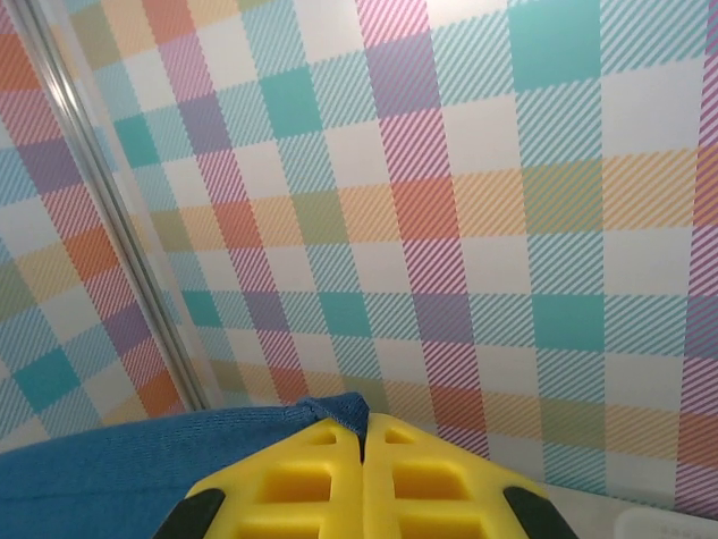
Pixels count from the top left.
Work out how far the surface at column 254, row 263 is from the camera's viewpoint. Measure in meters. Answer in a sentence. The range from the camera to the surface at column 254, row 263 is 0.813 meters.
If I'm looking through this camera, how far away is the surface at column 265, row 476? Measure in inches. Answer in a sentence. Looking through the camera, the surface at column 265, row 476 is about 2.7 inches away.
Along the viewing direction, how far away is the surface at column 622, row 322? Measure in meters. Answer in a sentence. The surface at column 622, row 322 has a depth from the camera of 0.574 meters.
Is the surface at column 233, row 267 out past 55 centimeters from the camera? yes
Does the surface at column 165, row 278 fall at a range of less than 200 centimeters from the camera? yes
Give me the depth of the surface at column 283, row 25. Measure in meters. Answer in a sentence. The depth of the surface at column 283, row 25 is 0.595 meters.
